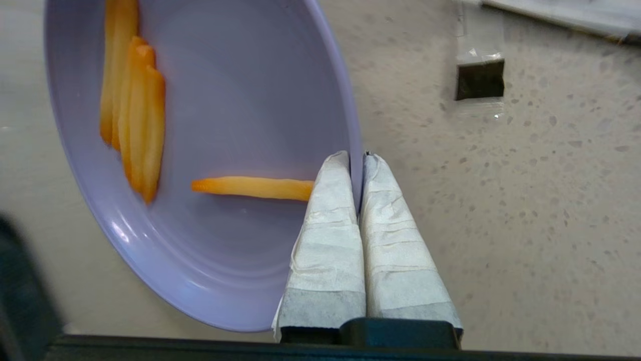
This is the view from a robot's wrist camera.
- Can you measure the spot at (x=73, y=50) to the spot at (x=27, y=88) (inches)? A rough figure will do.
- 2in
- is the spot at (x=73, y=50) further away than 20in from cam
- Nope.
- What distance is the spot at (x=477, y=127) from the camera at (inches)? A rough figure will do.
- The camera is 6in from the spot at (x=477, y=127).
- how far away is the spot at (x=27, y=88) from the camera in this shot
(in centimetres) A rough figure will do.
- About 21cm.
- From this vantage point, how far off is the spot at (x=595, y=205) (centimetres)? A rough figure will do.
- 16cm or so.
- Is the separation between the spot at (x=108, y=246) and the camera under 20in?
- Yep.
